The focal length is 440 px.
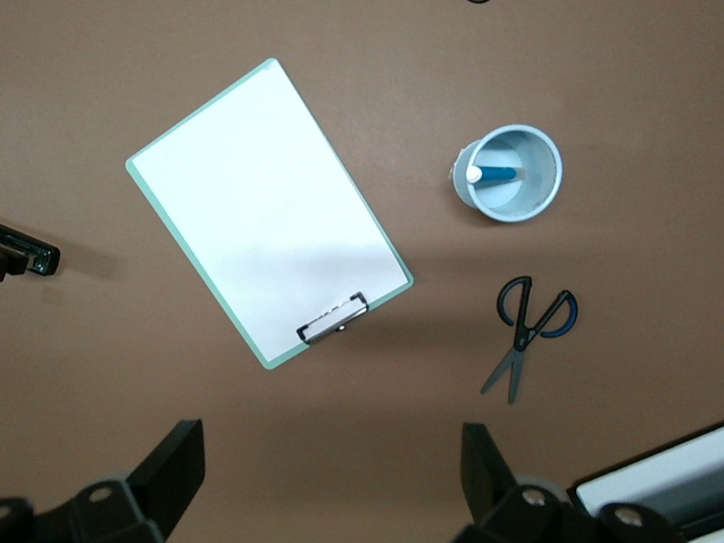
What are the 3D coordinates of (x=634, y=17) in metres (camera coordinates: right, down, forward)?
(0.295, -0.275, 0.470)

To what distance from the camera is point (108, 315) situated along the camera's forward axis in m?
0.565

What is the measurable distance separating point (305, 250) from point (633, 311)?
40.6 centimetres

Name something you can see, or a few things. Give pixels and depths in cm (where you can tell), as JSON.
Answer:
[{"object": "blue marker", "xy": [494, 175], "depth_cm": 46.1}, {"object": "light-blue mesh cup", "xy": [544, 192]}]

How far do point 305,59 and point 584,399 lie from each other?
21.01 inches

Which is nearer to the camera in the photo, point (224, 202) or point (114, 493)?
point (114, 493)

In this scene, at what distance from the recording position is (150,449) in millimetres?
598

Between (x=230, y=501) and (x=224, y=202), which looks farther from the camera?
(x=230, y=501)

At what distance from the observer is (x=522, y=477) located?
57.4 centimetres

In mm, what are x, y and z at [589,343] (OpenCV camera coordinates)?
(281, 89, 537)

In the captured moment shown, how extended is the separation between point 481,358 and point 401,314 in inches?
4.53

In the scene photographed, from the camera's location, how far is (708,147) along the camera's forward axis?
489mm

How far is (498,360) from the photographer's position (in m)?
0.548

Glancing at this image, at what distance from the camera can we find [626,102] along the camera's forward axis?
1.594 ft

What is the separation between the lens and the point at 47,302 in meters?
0.567

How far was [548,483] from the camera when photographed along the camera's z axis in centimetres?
57.4

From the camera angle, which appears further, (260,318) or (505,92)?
(260,318)

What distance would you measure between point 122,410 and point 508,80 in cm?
63.9
